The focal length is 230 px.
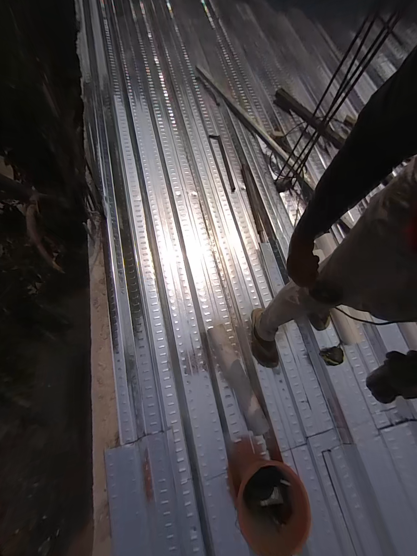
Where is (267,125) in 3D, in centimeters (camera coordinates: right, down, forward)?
(40.7, -105.7, 156.6)

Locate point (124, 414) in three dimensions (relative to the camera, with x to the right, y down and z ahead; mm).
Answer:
(-334, 543, 898)

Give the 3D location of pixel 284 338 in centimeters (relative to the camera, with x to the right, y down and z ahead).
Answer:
(37.7, 30.0, 111.3)

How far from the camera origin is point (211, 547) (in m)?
0.823

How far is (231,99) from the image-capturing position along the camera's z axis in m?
1.613

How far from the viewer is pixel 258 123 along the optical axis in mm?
1562

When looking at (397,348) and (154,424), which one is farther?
(397,348)

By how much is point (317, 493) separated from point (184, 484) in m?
0.530

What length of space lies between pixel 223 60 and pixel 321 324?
1.992 metres

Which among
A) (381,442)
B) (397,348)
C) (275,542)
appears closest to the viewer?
(275,542)

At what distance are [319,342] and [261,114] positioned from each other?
1.587m

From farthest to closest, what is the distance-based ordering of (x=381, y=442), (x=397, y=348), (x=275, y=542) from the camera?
(x=397, y=348), (x=381, y=442), (x=275, y=542)

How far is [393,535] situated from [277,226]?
1498 millimetres

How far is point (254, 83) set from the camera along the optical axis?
66.63 inches

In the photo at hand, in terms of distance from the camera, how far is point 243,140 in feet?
4.885

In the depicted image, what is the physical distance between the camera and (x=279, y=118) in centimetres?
160.1

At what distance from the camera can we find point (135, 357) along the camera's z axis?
99.1 centimetres

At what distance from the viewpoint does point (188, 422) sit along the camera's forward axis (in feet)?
3.049

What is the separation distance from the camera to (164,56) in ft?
5.715

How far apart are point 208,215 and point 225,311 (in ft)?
1.864

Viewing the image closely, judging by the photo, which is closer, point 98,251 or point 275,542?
point 275,542

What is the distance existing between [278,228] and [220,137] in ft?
2.510
